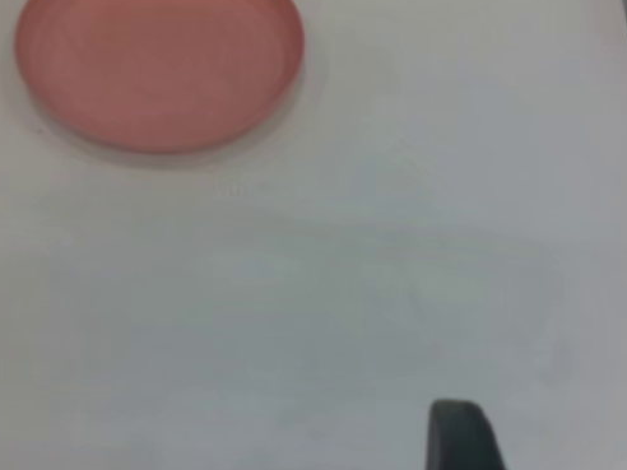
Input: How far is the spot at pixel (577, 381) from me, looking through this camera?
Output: Roughly 0.468 meters from the viewpoint.
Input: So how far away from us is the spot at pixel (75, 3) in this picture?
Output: Close to 0.588 meters.
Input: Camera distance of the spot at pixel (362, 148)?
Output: Looks like 0.549 meters.
